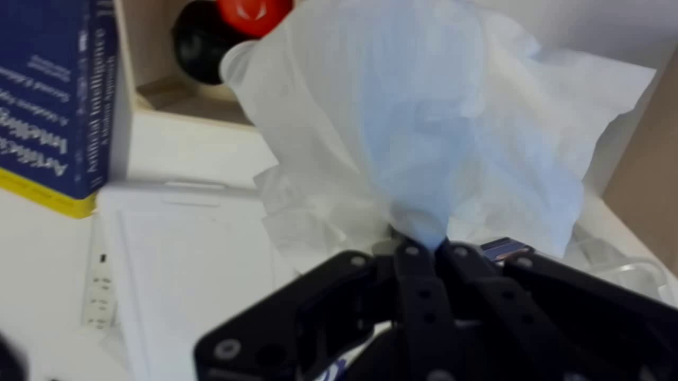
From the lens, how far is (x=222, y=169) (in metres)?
0.383

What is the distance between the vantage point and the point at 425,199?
13.7 cm

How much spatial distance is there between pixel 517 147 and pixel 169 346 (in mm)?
439

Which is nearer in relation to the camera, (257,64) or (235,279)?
(257,64)

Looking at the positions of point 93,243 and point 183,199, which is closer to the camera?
point 183,199

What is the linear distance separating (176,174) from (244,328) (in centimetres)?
33.7

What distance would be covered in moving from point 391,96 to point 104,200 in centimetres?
34.4

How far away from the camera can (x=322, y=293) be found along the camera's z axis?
0.342ft

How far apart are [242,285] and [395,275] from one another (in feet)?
1.107

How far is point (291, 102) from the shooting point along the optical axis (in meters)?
0.145

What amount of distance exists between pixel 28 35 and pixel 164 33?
4.13 inches

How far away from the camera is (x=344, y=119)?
0.449 feet

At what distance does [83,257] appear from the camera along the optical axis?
1.492ft

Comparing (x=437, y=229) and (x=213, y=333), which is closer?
(x=213, y=333)

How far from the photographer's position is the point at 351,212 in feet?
0.482

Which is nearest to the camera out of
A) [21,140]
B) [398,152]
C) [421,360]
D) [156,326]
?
[421,360]

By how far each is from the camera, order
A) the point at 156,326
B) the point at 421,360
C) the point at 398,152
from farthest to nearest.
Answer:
the point at 156,326 → the point at 398,152 → the point at 421,360

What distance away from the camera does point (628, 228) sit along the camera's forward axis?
1.066ft

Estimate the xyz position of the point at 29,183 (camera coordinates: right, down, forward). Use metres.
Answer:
(-0.291, -0.008, 0.363)

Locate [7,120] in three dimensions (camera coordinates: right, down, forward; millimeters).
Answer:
(-291, -62, 339)

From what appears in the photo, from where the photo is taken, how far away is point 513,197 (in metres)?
0.144

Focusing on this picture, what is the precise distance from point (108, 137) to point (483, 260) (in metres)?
0.370

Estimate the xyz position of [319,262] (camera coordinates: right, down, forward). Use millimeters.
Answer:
(-9, 29, 160)
